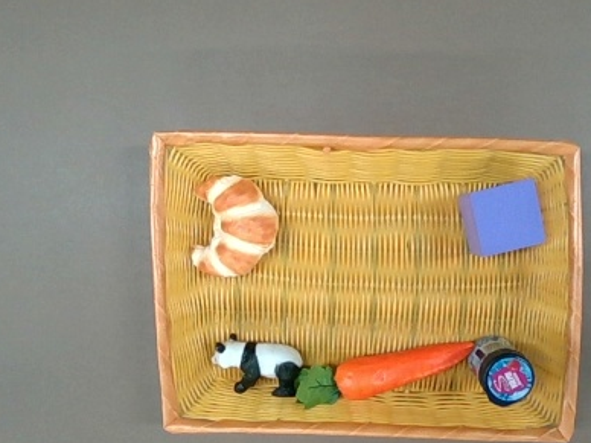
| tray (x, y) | (364, 148) |
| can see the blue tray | false |
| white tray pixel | can't see any white tray |
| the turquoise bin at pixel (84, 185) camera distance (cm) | not in the image |
